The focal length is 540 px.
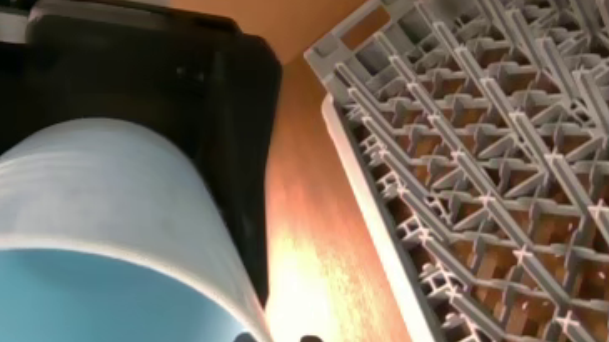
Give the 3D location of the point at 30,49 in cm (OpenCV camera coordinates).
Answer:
(-7.7, -3.4, 14.8)

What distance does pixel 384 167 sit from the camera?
596 mm

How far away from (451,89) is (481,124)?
86 mm

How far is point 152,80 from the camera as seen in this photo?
0.525ft

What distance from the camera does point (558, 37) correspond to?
0.536m

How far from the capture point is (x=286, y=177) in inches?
28.01

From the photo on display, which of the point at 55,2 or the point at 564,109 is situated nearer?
the point at 55,2

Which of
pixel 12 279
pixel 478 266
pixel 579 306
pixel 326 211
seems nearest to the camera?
pixel 12 279

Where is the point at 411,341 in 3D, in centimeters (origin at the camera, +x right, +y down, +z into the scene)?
(9.3, 14.8, 47.8)

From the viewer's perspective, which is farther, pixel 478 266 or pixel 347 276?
pixel 347 276

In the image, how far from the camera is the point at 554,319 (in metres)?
0.397

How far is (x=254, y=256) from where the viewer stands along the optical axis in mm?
126

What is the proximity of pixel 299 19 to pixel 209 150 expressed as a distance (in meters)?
0.703

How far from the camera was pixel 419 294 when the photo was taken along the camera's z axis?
47.0 centimetres

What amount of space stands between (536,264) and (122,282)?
309 millimetres

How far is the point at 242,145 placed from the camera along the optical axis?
0.141m

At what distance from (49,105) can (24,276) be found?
57mm

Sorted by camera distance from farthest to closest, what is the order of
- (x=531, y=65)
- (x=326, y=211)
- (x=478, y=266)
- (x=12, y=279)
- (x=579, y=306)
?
(x=326, y=211), (x=531, y=65), (x=478, y=266), (x=579, y=306), (x=12, y=279)

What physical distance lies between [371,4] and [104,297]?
547 mm

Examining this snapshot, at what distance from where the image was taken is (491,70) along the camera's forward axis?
1.835 feet

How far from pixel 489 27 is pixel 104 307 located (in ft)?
1.850

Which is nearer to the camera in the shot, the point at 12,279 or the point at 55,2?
the point at 12,279

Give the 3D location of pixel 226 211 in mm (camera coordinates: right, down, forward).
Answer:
(-19, 10, 132)
